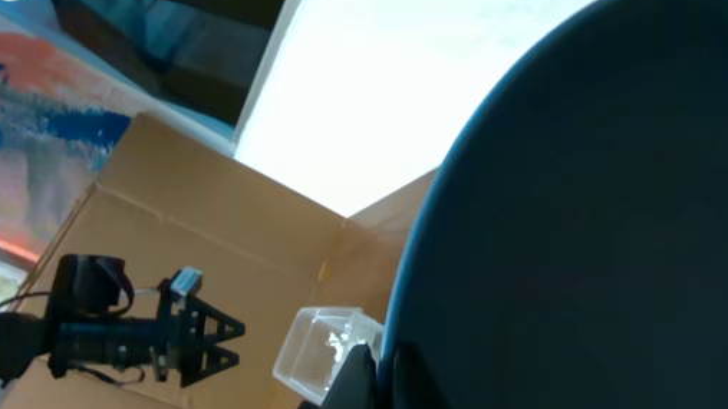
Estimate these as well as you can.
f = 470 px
For this image, determine the depth of the spot at pixel (135, 330). Answer: Roughly 544 mm.
What distance separates the spot at pixel (260, 161) from the camera? Answer: It's about 1201 mm away.
distance camera the spot at pixel (247, 145) Answer: It's roughly 1157 mm from the lens.
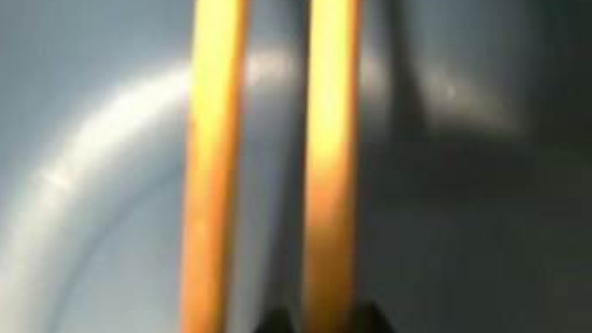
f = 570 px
For this image, determine the depth of the spot at pixel (487, 134). Answer: Roughly 113 mm.
What distance separates the spot at pixel (7, 34) from the camera? Answer: It's about 109 mm away.
distance camera the spot at pixel (140, 139) Answer: It's roughly 129 mm from the lens.
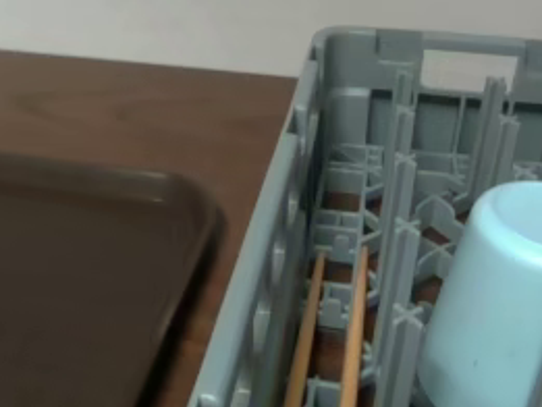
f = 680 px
For this image, determine the depth of the spot at pixel (339, 123). Answer: Roughly 464 mm.
What distance separates the spot at pixel (277, 96) from the camera? Answer: It's about 589 mm away.
distance camera the spot at pixel (374, 351) Answer: It's roughly 317 mm from the lens.
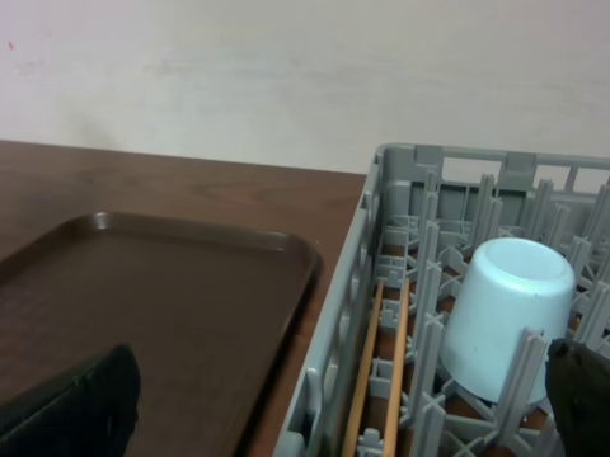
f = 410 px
For this image, determine the depth of the spot at pixel (238, 403). Answer: Roughly 286 mm.
What distance separates the spot at pixel (50, 222) from the camera? Answer: It's about 520 mm away.
distance camera the spot at pixel (83, 139) Answer: It's roughly 743 mm from the lens.
